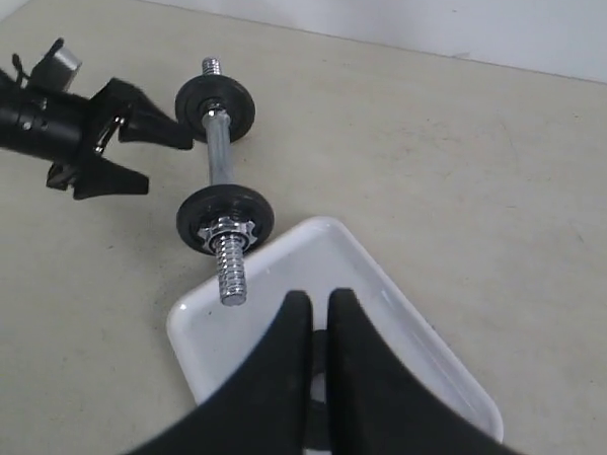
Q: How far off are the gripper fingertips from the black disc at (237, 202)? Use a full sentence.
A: The gap from the gripper tips to the black disc at (237, 202) is around 0.346 m.
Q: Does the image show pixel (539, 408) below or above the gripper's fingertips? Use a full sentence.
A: In the image, pixel (539, 408) is below the gripper's fingertips.
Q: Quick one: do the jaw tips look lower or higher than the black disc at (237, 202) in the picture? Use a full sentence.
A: The jaw tips are lower in the picture.
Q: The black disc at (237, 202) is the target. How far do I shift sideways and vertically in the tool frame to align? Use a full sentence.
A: In the tool frame, pointing the fingers straight at the black disc at (237, 202) calls for a shift of 0.073 m left and 0.097 m down.
